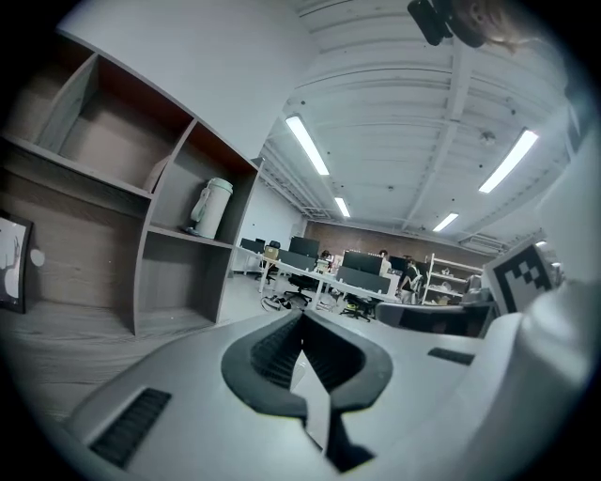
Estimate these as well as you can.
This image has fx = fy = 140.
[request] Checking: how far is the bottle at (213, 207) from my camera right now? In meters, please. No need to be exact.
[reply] Looks like 0.39 m.
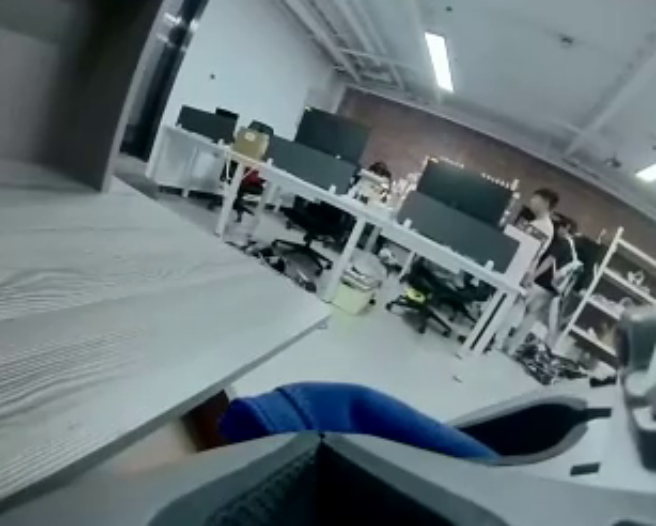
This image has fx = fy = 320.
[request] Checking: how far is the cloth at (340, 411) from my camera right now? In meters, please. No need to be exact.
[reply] Looks like 0.14 m.
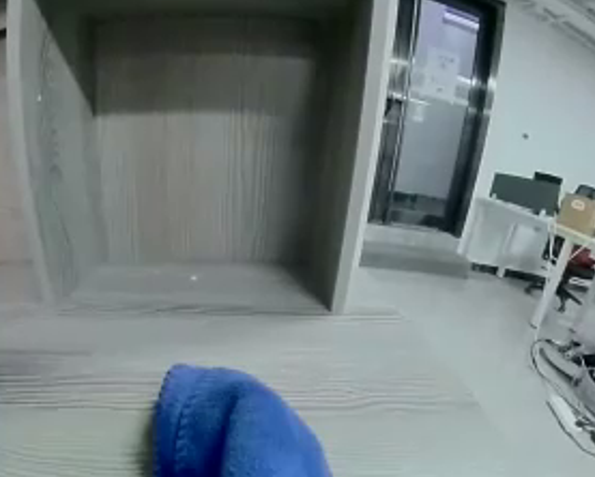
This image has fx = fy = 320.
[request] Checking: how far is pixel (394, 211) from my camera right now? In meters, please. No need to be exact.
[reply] Looks like 3.17 m.
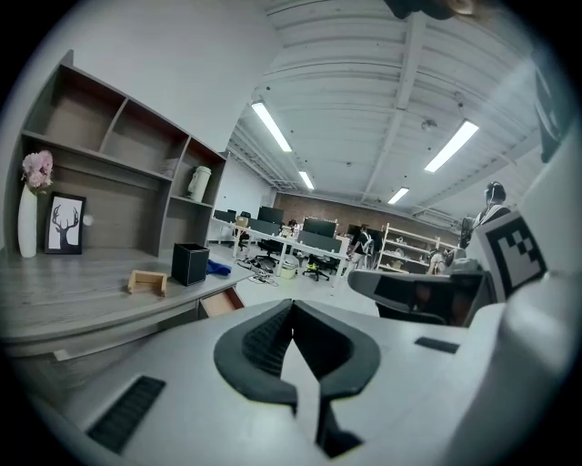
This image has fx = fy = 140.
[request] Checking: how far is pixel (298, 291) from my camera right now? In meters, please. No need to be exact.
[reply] Looks like 2.19 m.
